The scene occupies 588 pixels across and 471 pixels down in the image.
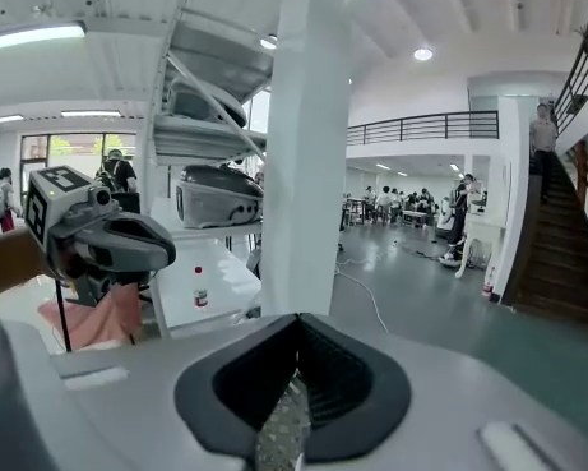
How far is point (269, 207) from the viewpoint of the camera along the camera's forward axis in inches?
29.98

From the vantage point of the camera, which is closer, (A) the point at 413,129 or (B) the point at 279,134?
(B) the point at 279,134

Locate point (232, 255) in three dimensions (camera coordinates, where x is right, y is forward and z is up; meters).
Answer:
(-0.518, 1.603, -0.176)

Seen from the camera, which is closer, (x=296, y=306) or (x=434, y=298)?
(x=296, y=306)

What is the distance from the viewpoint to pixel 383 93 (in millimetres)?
5037

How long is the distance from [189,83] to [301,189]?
2.181 ft

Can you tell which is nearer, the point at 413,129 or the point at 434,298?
the point at 434,298

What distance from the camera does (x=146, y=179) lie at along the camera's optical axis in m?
0.546

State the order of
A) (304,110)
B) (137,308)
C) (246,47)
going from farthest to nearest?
1. (137,308)
2. (246,47)
3. (304,110)

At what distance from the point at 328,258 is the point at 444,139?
5.880 metres

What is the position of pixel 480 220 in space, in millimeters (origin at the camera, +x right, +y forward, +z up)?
(2262, 1768, 143)

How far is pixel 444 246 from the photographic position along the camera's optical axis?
3305 millimetres

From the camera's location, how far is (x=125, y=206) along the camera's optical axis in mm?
1253

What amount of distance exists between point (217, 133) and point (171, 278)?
939 millimetres

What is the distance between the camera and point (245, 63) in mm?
782

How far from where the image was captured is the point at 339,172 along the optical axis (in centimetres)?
72.7

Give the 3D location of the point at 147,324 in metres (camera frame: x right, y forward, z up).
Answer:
(-1.163, 1.275, -0.725)

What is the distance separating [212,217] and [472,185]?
15.860ft

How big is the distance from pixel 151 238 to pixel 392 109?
7138mm

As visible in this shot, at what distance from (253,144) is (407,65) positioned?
6880 millimetres

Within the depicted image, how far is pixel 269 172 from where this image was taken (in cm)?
73.6

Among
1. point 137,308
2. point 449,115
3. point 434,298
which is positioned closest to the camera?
point 137,308

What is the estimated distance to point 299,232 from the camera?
0.676 metres
